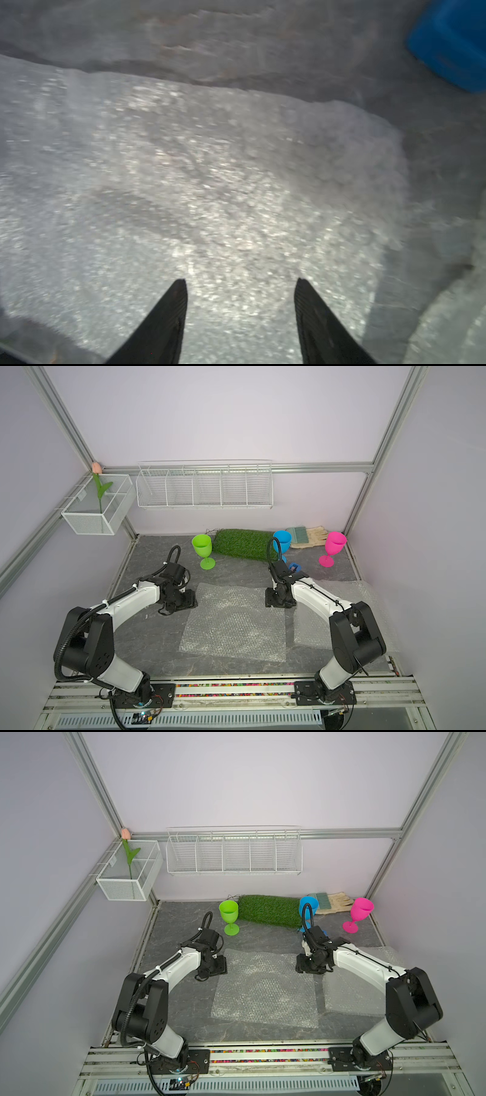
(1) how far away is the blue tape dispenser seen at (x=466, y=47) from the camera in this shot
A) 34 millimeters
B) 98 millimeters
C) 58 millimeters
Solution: B)
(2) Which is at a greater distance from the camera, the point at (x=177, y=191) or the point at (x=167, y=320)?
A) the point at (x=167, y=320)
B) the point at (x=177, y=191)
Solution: B)
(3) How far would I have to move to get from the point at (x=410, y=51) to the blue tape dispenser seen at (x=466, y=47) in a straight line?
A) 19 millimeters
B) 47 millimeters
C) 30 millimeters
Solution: C)
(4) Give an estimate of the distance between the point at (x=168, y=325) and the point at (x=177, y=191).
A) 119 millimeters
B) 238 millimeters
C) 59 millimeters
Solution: A)
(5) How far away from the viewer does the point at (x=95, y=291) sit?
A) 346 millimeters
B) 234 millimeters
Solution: B)
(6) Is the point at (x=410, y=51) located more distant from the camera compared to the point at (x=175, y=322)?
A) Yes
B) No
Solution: A)
